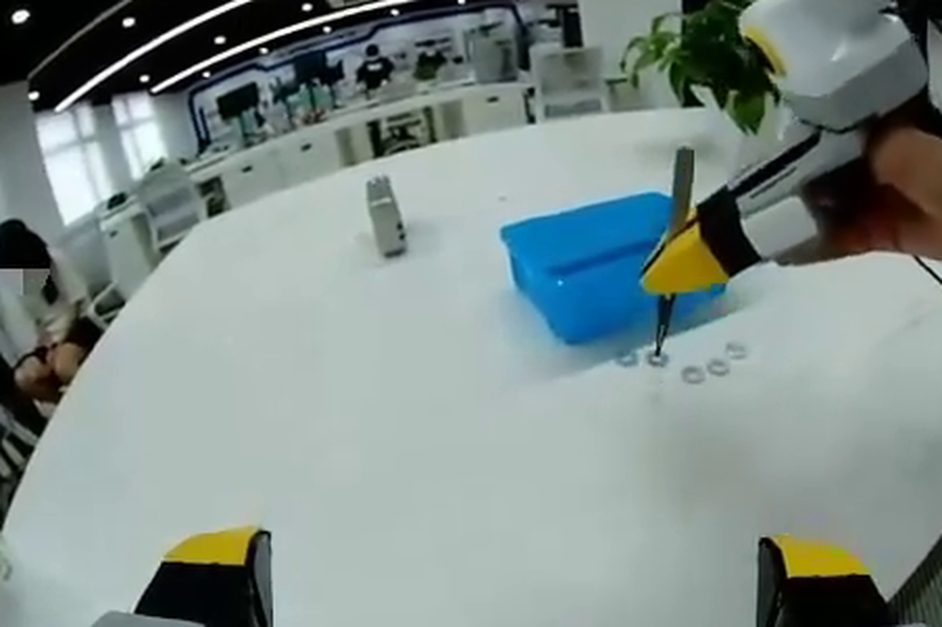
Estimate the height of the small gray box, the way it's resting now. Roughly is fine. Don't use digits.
Seven centimetres.
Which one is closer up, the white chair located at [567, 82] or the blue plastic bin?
The blue plastic bin.
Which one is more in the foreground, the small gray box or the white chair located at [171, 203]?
The small gray box.
